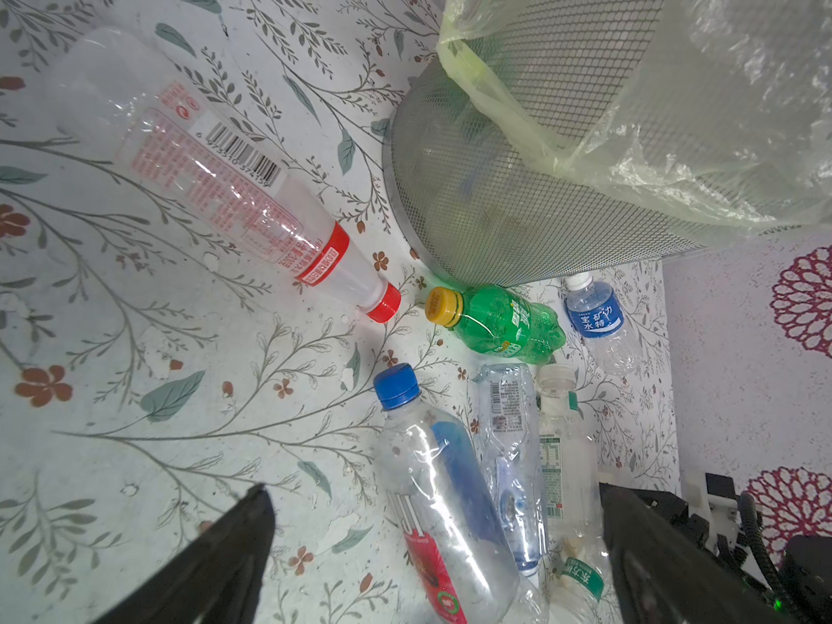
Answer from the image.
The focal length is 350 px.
Reading across the image the way English is read, which one comes earlier, the red-capped bottle located at <206, 163> or the blue-labelled bottle located at <595, 319>?
the red-capped bottle
Which way should the wrist shift in the image, left or right, to go from hovering above the red-capped bottle located at <206, 163> to hovering above the green bottle located at <508, 323>?
right
Treated as a south-up map, would the red-capped bottle located at <206, 163> lie to the south of the blue-labelled bottle located at <595, 319>?
yes
